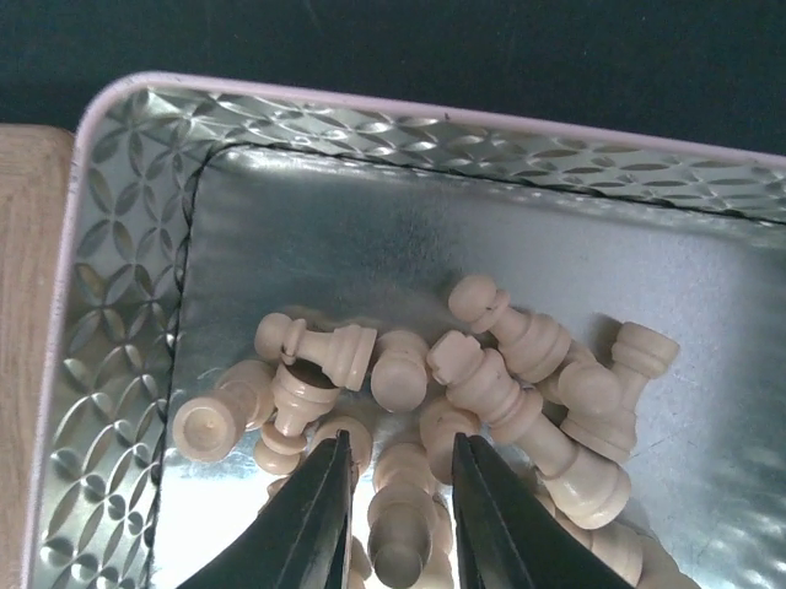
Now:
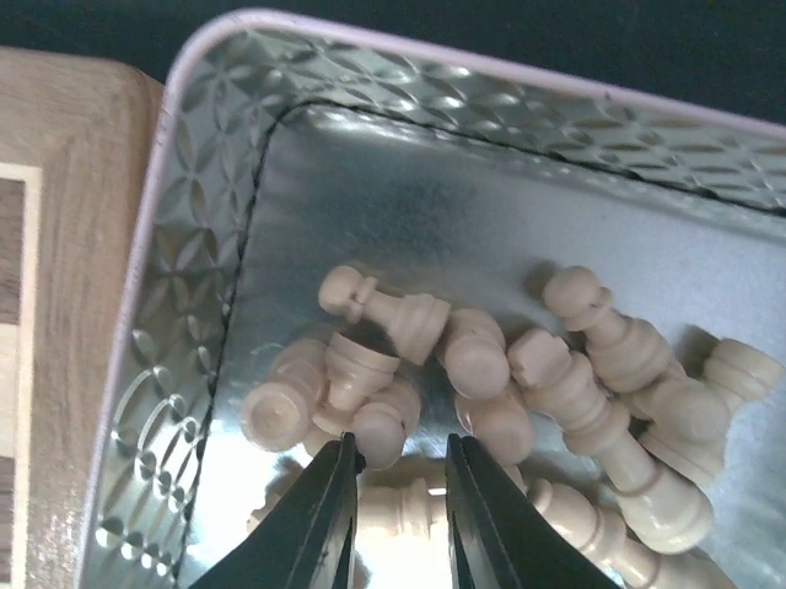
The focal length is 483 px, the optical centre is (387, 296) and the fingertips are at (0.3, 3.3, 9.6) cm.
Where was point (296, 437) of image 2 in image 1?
[227, 446]
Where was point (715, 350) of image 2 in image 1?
[618, 334]
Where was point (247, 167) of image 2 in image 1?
[177, 207]
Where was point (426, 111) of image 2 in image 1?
[330, 142]
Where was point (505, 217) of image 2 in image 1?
[416, 232]
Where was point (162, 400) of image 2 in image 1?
[107, 426]
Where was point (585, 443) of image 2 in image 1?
[504, 432]
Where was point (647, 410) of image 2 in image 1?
[559, 395]
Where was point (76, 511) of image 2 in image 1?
[23, 533]
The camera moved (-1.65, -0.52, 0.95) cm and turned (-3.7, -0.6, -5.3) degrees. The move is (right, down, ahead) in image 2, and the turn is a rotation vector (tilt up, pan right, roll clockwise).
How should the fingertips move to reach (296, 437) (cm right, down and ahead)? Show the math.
In image 1: (227, 446)
Lens distortion: small
With the camera's turn undone = (227, 446) rotated by (3.7, 0.6, 5.3) degrees = (224, 397)
Shift in x = 224 − 296 = -72 px
Pixels from centre = 224 − 387 = -163 px
Depth = (focal length × move right − pixels from centre × move ahead) / shift = (483 × (-1.65) − (-163) × 0.95) / (-72) = (-796.95 − (-154.85)) / (-72) = -642.1 / (-72) = 8.9 cm
Right of the camera = (x − centre x) × depth / focal length = (296 − 387) × 8.9 / 483 = -1.7 cm
Down from the camera = (y − centre y) × depth / focal length = (437 − 296) × 8.9 / 483 = 2.6 cm
Offset = (right, down, depth) − fingertips = (-1.7, 2.6, 8.9) − (0.3, 3.3, 9.6) = (-2.0, -0.7, -0.7) cm
Is that point where the fingertips would close? yes
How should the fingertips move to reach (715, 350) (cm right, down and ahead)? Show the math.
In image 1: (618, 334)
Lens distortion: small
With the camera's turn undone = (618, 334) rotated by (3.7, 0.6, 5.3) degrees = (620, 324)
Shift in x = 620 − 715 = -95 px
Pixels from centre = 620 − 387 = 233 px
Depth = (focal length × move right − pixels from centre × move ahead) / shift = (483 × (-1.65) − 233 × 0.95) / (-95) = (-796.95 − 221.35) / (-95) = -1018.3 / (-95) = 10.7 cm
Right of the camera = (x − centre x) × depth / focal length = (715 − 387) × 10.7 / 483 = 7.3 cm
Down from the camera = (y − centre y) × depth / focal length = (350 − 296) × 10.7 / 483 = 1.2 cm
Offset = (right, down, depth) − fingertips = (7.3, 1.2, 10.7) − (0.3, 3.3, 9.6) = (7.0, -2.1, 1.1) cm
Is that point where the fingertips would close? no
